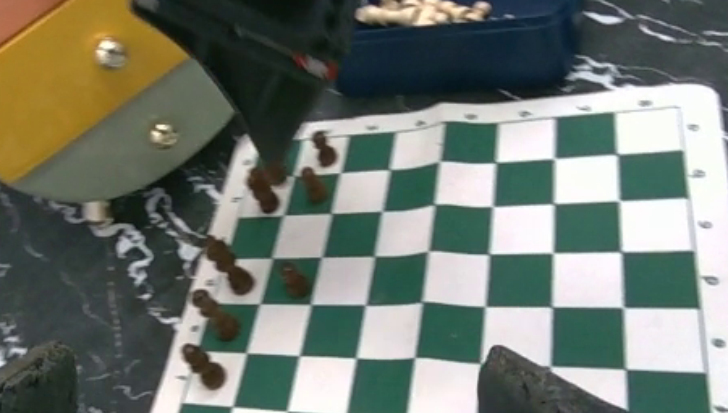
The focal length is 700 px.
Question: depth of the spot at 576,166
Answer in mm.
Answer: The camera is 464 millimetres from the spot at 576,166.

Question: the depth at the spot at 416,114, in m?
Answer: It's roughly 0.533 metres from the lens.

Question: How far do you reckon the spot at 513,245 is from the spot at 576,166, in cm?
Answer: Roughly 7.0 centimetres.

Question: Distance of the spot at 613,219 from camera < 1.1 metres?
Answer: yes

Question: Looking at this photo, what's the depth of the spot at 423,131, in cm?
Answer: Approximately 51.9 centimetres.

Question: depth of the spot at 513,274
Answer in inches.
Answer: The camera is 16.7 inches from the spot at 513,274.

